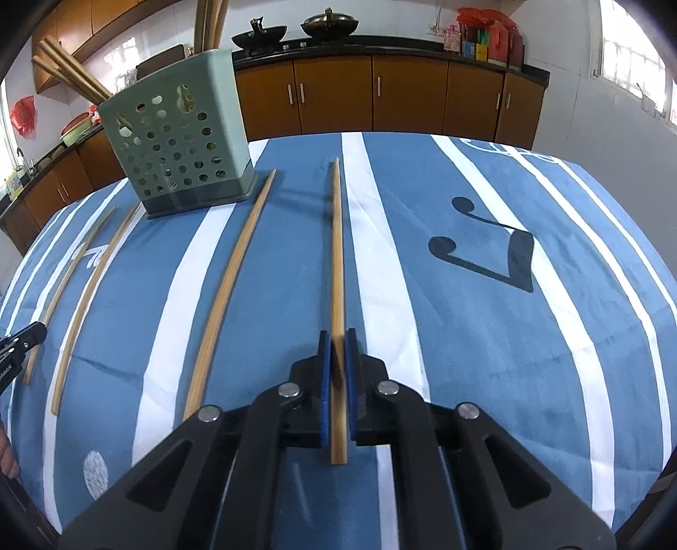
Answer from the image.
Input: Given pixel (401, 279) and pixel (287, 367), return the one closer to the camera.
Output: pixel (287, 367)
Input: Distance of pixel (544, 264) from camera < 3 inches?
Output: no
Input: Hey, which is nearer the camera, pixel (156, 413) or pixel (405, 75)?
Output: pixel (156, 413)
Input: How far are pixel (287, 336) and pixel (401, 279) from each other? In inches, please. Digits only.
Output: 3
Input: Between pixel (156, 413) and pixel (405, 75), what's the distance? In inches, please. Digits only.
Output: 58
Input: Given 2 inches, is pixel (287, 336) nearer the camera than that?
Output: no
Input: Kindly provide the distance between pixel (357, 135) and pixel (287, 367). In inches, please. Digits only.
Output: 12
